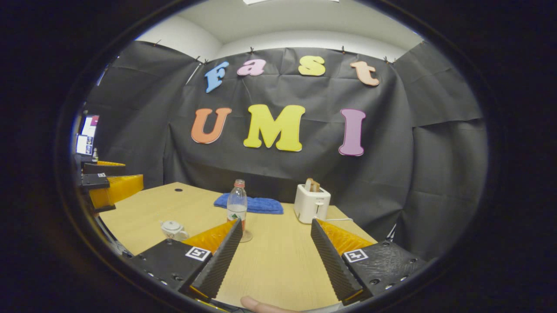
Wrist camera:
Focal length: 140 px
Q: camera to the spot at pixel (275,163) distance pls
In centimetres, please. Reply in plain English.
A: The range from the camera to the spot at pixel (275,163) is 79.6 centimetres.
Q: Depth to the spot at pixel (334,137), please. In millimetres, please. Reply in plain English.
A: Measured from the camera, the spot at pixel (334,137) is 705 millimetres away.
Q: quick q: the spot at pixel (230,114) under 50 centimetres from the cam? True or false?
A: false
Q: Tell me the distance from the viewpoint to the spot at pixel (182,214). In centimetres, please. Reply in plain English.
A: The spot at pixel (182,214) appears at a camera distance of 43.7 centimetres.
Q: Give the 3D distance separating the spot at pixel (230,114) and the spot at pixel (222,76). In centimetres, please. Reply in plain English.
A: As the crow flies, the spot at pixel (230,114) to the spot at pixel (222,76) is 50.5 centimetres.
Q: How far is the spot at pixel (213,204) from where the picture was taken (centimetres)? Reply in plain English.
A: Along the camera's viewing axis, the spot at pixel (213,204) is 59.8 centimetres out.
